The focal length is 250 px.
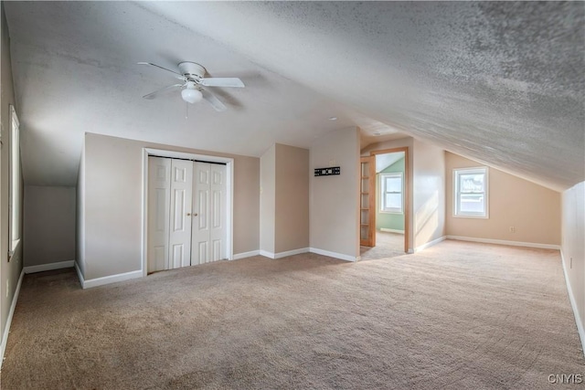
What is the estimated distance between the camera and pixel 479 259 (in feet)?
16.2

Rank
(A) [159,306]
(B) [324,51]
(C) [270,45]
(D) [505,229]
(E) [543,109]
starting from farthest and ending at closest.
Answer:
(D) [505,229] > (A) [159,306] > (C) [270,45] > (B) [324,51] > (E) [543,109]

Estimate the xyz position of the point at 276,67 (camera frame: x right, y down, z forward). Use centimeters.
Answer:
(-16, -124, 238)

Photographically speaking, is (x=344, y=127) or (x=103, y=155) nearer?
(x=103, y=155)

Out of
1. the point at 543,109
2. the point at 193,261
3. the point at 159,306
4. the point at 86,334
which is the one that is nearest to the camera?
the point at 543,109

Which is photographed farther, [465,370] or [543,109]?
[465,370]

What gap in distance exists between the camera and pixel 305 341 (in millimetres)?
2193

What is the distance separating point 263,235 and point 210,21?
13.8ft

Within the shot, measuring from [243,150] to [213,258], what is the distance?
227 cm

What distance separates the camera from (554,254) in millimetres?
5355

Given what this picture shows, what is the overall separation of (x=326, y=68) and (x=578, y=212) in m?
3.20

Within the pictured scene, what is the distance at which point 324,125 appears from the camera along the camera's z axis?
4805mm

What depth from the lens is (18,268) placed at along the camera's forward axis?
3.50 meters

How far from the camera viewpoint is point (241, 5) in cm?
129

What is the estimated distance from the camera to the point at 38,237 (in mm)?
4328

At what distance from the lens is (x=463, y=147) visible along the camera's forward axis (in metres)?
3.04

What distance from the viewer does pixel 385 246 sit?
6301 mm

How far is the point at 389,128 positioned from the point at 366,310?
11.7 ft

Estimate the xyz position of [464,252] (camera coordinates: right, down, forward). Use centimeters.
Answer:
(390, 130, 555)

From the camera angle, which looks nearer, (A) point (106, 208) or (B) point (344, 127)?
(A) point (106, 208)

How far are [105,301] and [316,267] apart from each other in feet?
10.2

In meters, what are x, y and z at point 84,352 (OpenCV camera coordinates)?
(-1.73, 1.31, 2.04)

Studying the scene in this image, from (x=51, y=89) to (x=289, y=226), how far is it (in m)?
4.12
